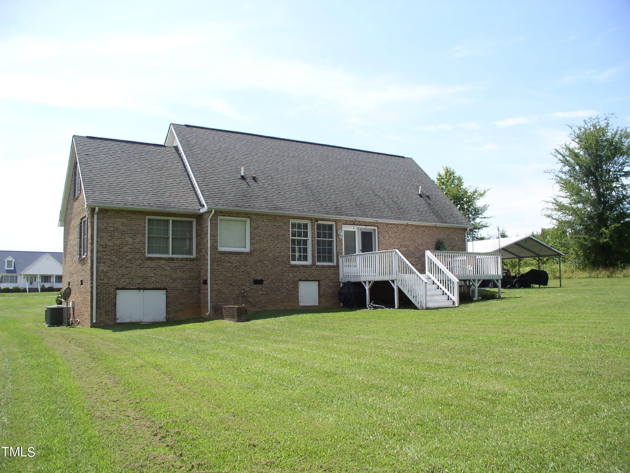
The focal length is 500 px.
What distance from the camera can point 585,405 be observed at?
5156mm

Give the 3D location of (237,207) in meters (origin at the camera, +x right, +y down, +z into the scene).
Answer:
(-2.74, -1.03, 17.77)

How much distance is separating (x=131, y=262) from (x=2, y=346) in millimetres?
5910

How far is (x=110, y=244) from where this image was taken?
16768mm

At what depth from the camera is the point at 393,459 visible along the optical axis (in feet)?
13.7

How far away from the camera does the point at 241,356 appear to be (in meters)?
8.74

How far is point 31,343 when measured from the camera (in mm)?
11814

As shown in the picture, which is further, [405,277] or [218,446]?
[405,277]

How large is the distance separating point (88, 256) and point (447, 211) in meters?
15.8

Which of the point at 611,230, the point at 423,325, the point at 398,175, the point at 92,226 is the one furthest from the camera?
the point at 611,230

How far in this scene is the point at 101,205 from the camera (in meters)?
16.4

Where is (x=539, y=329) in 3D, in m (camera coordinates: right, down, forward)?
(4.50, 1.86, 10.04)

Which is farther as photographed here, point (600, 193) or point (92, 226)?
point (600, 193)

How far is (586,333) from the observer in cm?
912

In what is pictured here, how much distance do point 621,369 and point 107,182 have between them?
1622 cm

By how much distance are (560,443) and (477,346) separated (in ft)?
14.0

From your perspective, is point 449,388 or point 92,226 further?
point 92,226

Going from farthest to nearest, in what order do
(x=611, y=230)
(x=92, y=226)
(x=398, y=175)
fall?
(x=611, y=230)
(x=398, y=175)
(x=92, y=226)

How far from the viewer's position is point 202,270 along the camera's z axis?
18017mm

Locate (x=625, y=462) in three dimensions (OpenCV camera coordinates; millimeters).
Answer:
(2431, 1764, 3919)

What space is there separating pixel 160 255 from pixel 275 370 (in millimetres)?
11378

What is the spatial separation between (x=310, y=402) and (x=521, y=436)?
2282mm

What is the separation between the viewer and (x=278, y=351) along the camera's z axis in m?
9.15
